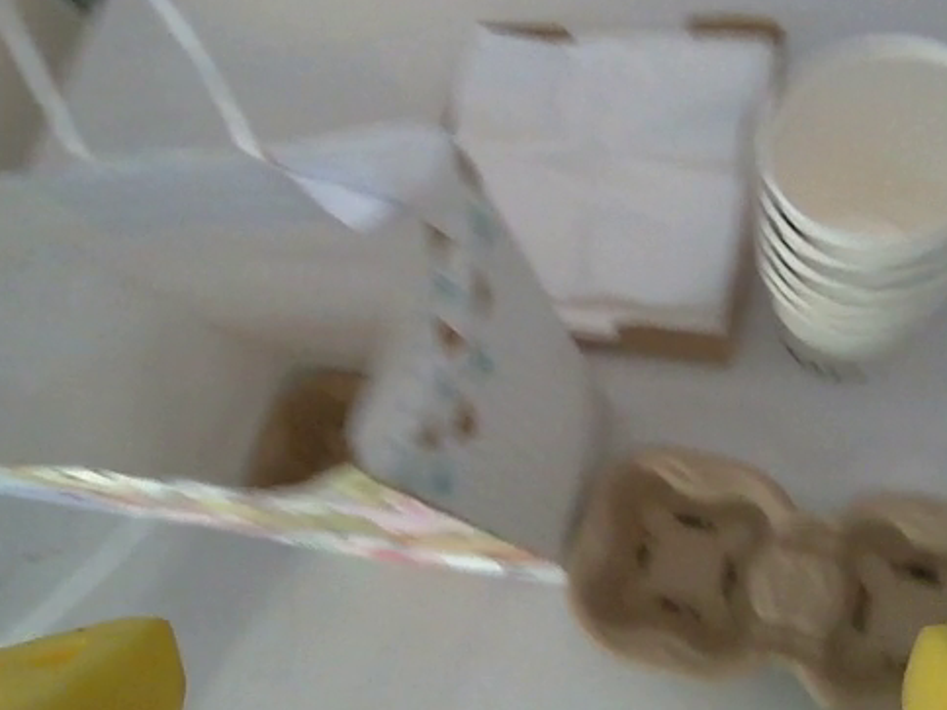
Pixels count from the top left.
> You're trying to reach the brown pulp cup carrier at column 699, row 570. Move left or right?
Right.
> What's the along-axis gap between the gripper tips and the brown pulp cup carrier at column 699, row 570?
0.245 metres.
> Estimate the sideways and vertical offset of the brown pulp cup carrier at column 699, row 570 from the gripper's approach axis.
0.083 metres to the right, then 0.193 metres down.
